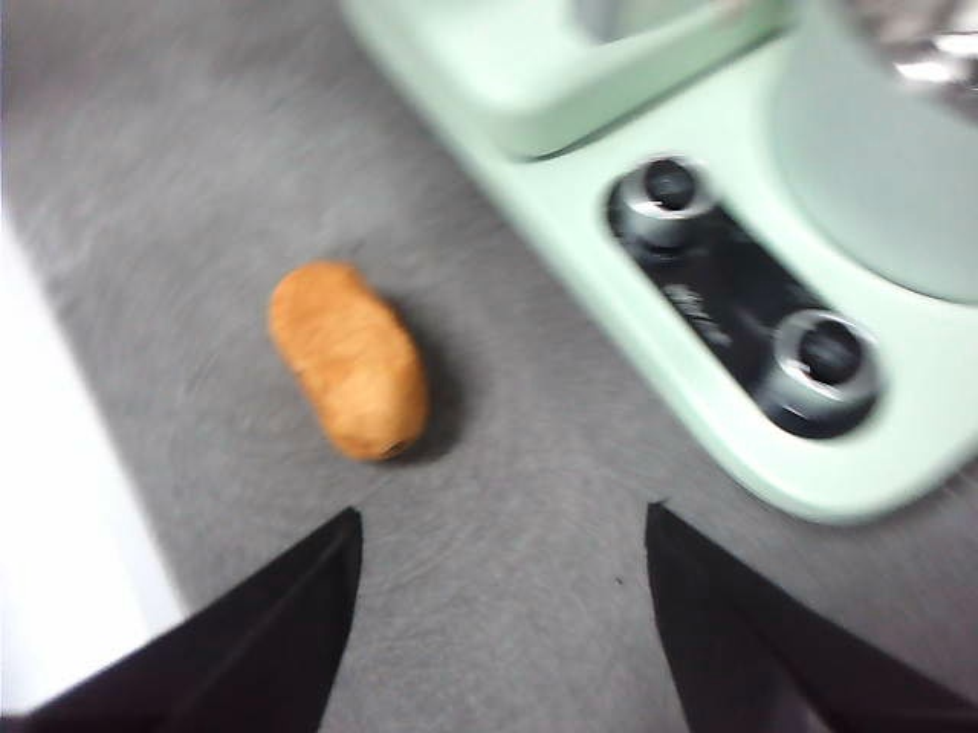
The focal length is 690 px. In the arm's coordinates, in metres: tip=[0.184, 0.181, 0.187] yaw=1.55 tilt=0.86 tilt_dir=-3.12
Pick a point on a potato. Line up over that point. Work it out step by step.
Potato: at (352, 355)
Where the gripper would land: (521, 638)
Error right in the image ≈ -0.066 m
Error up in the image ≈ 0.100 m
Image right, in the arm's axes = (cos(yaw), sin(yaw)) = (cos(1.55), sin(1.55)) = (0.021, 1.000)
Image up, in the arm's axes = (-sin(yaw), cos(yaw)) = (-1.000, 0.021)
Move = error right × image right + error up × image up = -0.066 × (0.021, 1.000) + 0.100 × (-1.000, 0.021) = (-0.101, -0.064) m
Target = tip + move = (0.184, 0.181) + (-0.101, -0.064) = (0.083, 0.117) m
Distance to move = √((-0.101)² + (-0.064)²) = 0.120 m
Lined up before moving (within 0.02 m)? 0.120 ≥ 0.02, so no
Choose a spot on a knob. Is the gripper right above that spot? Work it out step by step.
Knob: at (663, 194)
Where the gripper would land: (521, 638)
Error right in the image ≈ 0.058 m
Error up in the image ≈ 0.151 m
Image right, in the arm's axes = (cos(yaw), sin(yaw)) = (cos(1.55), sin(1.55)) = (0.021, 1.000)
Image up, in the arm's axes = (-sin(yaw), cos(yaw)) = (-1.000, 0.021)
Move = error right × image right + error up × image up = 0.058 × (0.021, 1.000) + 0.151 × (-1.000, 0.021) = (-0.150, 0.061) m
Target = tip + move = (0.184, 0.181) + (-0.150, 0.061) = (0.034, 0.242) m
Distance to move = √((-0.150)² + 0.061²) = 0.162 m
Lined up (within 0.02 m)? 0.162 ≥ 0.02, so no
